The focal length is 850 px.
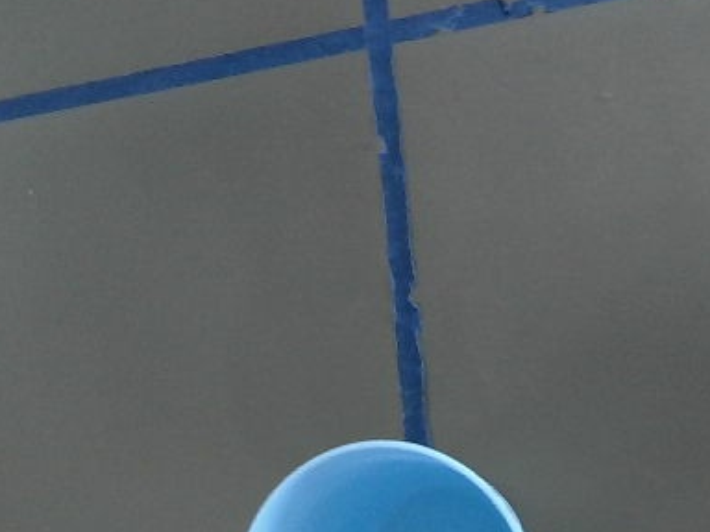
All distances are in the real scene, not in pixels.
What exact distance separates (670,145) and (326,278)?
133 mm

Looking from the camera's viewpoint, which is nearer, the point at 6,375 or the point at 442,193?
the point at 442,193

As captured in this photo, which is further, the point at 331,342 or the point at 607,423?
the point at 331,342

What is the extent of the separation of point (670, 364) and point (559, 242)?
5.7 centimetres

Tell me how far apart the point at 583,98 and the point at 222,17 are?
149 millimetres

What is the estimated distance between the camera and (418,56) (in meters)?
0.327

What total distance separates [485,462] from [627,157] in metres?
0.119

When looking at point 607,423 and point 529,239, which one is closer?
point 607,423

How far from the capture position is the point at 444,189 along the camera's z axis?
31.4 centimetres

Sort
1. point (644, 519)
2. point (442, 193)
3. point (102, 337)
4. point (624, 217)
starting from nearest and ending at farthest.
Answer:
point (644, 519) < point (624, 217) < point (442, 193) < point (102, 337)

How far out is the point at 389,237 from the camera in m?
0.317

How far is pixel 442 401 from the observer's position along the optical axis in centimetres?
29.9

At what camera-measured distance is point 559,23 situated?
1.028 ft

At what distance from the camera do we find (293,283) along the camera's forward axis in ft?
1.065

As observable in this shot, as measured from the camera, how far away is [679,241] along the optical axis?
0.286 meters

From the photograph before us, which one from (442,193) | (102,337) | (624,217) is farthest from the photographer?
(102,337)

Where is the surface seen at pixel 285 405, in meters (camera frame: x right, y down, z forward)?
(-0.025, 0.052, 0.317)

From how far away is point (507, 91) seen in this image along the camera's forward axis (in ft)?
1.030

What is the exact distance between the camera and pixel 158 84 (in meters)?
0.358

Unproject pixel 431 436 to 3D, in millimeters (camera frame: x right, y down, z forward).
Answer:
(27, 61, 298)

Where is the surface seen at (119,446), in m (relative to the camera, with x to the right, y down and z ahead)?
(-0.090, 0.069, 0.333)

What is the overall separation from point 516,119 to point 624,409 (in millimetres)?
111

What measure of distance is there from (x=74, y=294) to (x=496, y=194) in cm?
17.2
